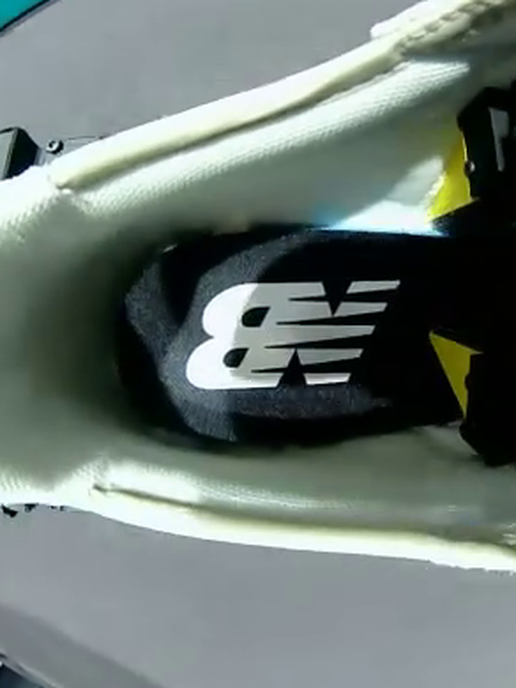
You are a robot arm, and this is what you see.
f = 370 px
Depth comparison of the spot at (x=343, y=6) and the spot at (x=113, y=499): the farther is the spot at (x=343, y=6).
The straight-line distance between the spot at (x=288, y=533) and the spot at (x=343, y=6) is 205 mm.
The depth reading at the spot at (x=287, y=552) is 148 mm.
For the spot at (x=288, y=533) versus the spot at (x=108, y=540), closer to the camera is the spot at (x=288, y=533).
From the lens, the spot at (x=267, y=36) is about 131 mm away.
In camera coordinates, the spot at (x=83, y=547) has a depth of 171 mm.
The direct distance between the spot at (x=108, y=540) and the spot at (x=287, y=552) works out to 92 mm.
